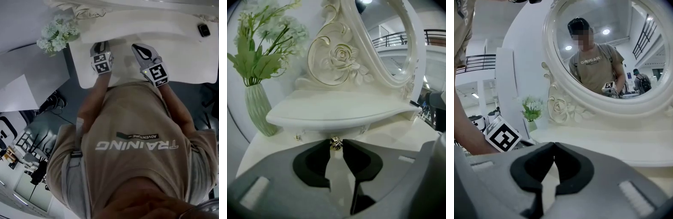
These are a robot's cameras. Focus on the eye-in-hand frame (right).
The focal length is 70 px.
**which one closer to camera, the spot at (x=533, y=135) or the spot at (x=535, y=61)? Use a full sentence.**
Of the spot at (x=535, y=61) and the spot at (x=533, y=135), the one nearer the lens is the spot at (x=533, y=135).

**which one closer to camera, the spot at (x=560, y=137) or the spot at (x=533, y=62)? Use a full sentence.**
Of the spot at (x=533, y=62) and the spot at (x=560, y=137), the one nearer the lens is the spot at (x=560, y=137).

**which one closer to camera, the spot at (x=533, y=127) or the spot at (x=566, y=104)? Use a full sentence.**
Of the spot at (x=566, y=104) and the spot at (x=533, y=127), the one nearer the lens is the spot at (x=566, y=104).

